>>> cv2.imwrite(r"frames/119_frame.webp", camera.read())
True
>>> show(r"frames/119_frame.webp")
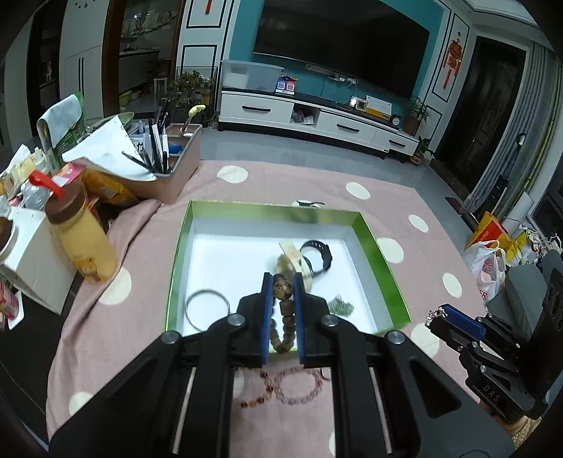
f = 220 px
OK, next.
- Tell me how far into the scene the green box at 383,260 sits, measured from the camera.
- about 28.7 cm
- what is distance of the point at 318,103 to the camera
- about 166.2 cm
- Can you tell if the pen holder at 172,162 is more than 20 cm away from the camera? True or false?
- true
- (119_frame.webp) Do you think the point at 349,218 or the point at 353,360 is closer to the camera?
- the point at 353,360
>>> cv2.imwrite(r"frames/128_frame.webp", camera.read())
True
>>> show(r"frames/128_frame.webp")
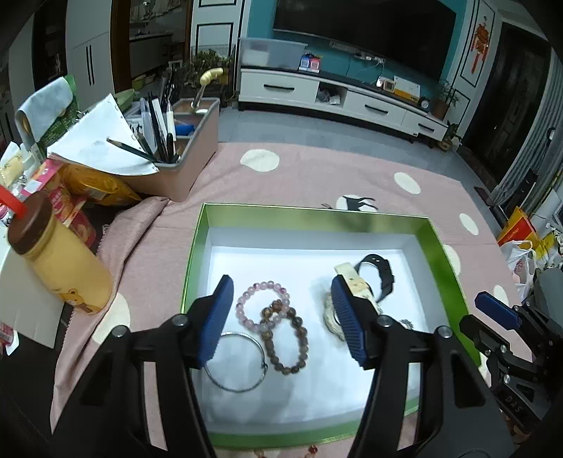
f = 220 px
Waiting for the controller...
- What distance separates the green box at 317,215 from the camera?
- about 22.4 cm
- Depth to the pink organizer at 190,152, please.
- about 27.7 cm
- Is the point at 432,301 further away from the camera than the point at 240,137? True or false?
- false
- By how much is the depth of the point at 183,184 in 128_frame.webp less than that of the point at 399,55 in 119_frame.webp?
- 115.7 cm
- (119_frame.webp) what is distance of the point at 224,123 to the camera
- about 170.7 cm
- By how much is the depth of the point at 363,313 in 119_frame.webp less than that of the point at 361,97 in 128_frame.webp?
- 118.3 cm
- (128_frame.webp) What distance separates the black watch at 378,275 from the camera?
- about 25.9 cm
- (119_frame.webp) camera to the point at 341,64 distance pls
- about 156.7 cm
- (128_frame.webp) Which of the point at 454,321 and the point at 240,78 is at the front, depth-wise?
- the point at 454,321
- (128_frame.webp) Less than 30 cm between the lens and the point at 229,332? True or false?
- true
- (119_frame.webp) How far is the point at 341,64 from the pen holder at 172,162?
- about 197.8 cm
